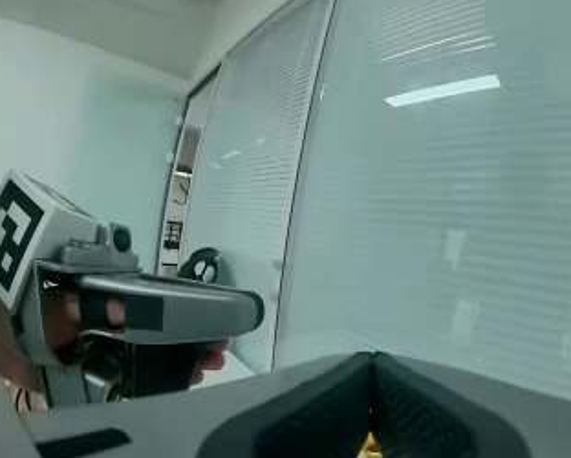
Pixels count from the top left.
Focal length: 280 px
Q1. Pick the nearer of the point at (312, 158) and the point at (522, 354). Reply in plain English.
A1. Looking at the point at (312, 158) and the point at (522, 354), the camera sits closer to the point at (522, 354).

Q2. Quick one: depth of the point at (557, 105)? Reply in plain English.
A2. In camera coordinates, the point at (557, 105) has a depth of 29.0 centimetres.

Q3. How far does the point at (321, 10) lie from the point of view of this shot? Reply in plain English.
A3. Measured from the camera, the point at (321, 10) is 89.9 centimetres away.

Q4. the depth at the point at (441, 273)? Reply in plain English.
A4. From the viewpoint of this photo, the point at (441, 273) is 45.5 centimetres away.

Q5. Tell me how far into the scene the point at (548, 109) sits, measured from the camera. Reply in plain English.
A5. Measured from the camera, the point at (548, 109) is 30.4 centimetres away.

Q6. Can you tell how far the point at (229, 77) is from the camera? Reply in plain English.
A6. The point at (229, 77) sits 151.7 centimetres from the camera.

